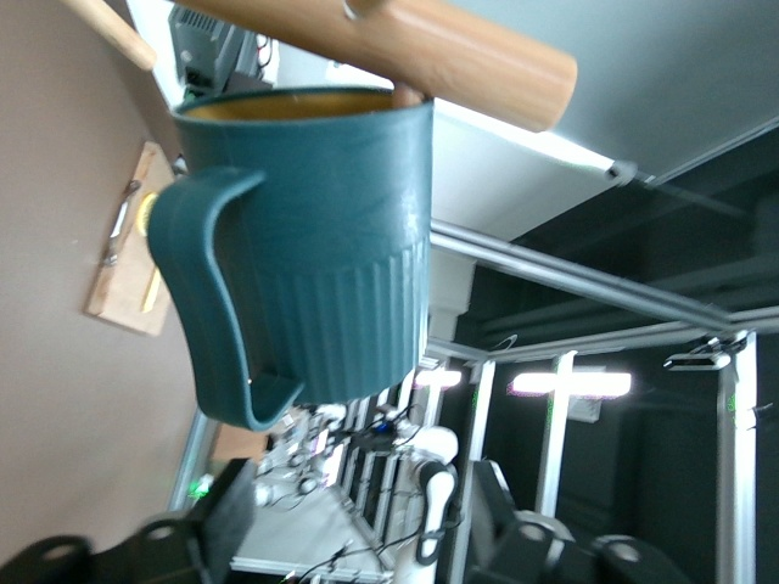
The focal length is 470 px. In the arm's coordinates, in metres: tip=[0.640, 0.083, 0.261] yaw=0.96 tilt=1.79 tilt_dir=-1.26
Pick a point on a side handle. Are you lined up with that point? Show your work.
Side handle: at (208, 305)
Going straight down, the gripper lands: left of the image
Error right in the image ≈ 0.055 m
Error up in the image ≈ -0.013 m
Image right, in the arm's axes = (cos(yaw), sin(yaw)) = (cos(0.96), sin(0.96)) = (0.574, 0.819)
Image up, in the arm's axes = (-sin(yaw), cos(yaw)) = (-0.819, 0.574)
Move = error right * image right + error up * image up = 0.055 * (0.574, 0.819) + (-0.013) * (-0.819, 0.574) = (0.042, 0.038) m
New position = tip + move = (0.640, 0.083) + (0.042, 0.038) = (0.682, 0.121) m
Length of the move = sqrt(0.042^2 + 0.038^2) = 0.057 m
Lined up (within 0.02 m)? 0.057 >= 0.02, so no
